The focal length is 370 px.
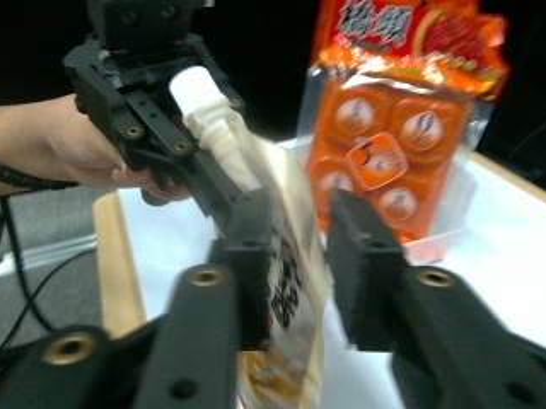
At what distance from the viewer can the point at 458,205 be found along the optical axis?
38.8cm

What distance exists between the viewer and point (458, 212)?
0.39 meters

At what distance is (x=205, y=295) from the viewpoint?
2.57 inches

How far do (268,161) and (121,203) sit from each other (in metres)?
0.42

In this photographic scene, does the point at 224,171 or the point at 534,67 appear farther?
the point at 534,67

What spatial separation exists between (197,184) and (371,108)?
27.5 centimetres

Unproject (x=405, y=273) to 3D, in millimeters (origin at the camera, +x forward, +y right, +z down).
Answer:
(74, 26, 14)

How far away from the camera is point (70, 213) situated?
1.46 metres

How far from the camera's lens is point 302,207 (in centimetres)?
11.7

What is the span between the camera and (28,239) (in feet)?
4.39

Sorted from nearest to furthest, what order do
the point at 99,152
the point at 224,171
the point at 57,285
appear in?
the point at 224,171 → the point at 99,152 → the point at 57,285

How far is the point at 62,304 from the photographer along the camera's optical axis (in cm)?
111.9

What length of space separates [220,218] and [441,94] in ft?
0.99

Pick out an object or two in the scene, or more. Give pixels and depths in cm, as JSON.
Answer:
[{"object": "orange pack", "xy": [396, 109], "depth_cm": 37.4}, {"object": "cap", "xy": [195, 91], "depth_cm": 14.5}]

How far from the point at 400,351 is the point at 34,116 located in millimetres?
257

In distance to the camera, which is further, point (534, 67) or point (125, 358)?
point (534, 67)

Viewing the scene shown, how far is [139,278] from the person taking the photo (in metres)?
0.39

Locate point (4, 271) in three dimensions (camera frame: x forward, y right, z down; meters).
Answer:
(1.223, -0.912, 0.229)
